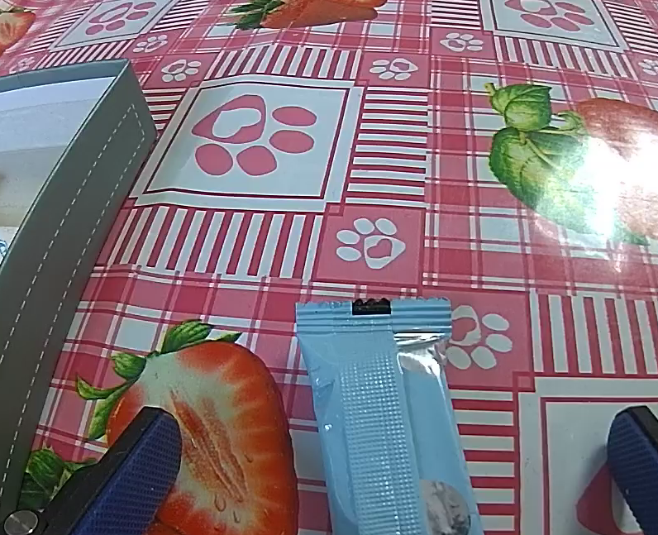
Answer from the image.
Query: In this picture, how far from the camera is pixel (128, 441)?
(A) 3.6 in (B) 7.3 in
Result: (A)
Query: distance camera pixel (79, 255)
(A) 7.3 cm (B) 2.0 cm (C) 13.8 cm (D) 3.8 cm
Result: (C)
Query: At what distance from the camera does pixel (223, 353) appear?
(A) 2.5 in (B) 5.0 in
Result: (B)
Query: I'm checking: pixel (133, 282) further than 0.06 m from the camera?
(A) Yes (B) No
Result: (A)
